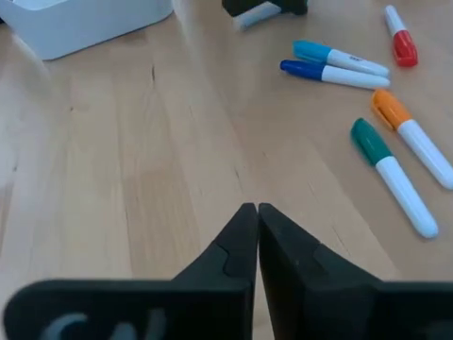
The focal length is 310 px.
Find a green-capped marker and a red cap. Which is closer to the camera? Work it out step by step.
Green-capped marker: at (370, 144), depth ~ 19.9 cm
Red cap: at (404, 47), depth ~ 24.9 cm
Depths: 19.9 < 24.9
Closer to the camera: green-capped marker
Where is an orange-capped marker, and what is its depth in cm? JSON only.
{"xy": [389, 109], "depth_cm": 21.5}
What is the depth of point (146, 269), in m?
0.19
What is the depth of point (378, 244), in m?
0.17
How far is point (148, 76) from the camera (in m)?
0.31
